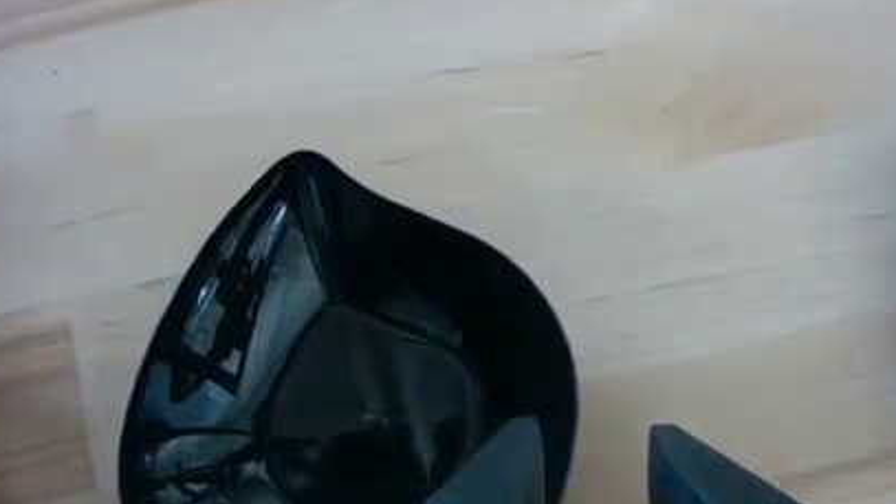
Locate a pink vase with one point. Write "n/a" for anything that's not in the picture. n/a
Give the pixel coordinates of the leaf-shaped plate. Write "n/a" for anything that's not in the picture. (348,399)
